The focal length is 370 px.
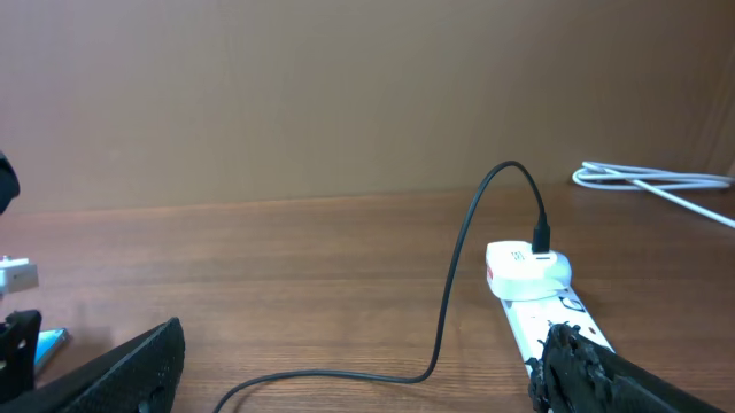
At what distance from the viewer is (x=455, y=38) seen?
52.6cm

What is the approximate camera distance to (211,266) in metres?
0.47

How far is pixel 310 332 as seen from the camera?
35.1cm

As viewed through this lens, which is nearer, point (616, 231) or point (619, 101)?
point (616, 231)

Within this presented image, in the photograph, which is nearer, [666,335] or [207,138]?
[666,335]

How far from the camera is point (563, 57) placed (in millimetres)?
531

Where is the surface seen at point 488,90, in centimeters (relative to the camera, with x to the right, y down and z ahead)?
(18.7, -17.3, 55.6)

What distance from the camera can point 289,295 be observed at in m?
0.41

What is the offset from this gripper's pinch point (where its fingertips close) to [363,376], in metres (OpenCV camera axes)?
(0.000, 0.104, 0.204)

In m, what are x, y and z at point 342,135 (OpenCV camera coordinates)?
(-0.034, -0.111, 0.598)

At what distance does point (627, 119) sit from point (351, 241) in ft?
1.51

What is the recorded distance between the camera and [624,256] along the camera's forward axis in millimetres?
416

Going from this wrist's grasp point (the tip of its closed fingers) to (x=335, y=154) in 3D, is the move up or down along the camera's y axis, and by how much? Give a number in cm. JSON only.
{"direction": "up", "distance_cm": 11.8}

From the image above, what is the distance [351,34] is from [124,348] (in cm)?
53.0

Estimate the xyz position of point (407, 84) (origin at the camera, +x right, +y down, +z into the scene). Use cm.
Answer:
(6.4, -18.1, 55.8)

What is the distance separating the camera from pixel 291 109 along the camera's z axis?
0.58m

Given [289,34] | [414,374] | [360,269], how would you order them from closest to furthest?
[414,374] → [360,269] → [289,34]

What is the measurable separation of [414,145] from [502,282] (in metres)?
0.32

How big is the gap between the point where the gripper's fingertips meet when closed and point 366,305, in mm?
292

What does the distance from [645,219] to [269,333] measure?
488 mm

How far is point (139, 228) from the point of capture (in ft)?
1.94

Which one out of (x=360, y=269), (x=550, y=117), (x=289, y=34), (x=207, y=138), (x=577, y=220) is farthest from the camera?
(x=207, y=138)

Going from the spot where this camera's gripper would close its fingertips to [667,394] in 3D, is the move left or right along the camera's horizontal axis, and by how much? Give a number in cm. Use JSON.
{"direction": "right", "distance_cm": 5.0}

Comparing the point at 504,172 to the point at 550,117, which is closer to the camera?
the point at 550,117

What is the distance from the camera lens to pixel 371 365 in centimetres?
31.0

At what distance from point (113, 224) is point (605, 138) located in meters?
0.81

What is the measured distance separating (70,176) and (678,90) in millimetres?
991
